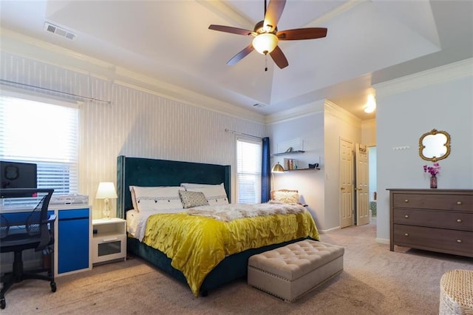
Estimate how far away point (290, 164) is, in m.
5.684
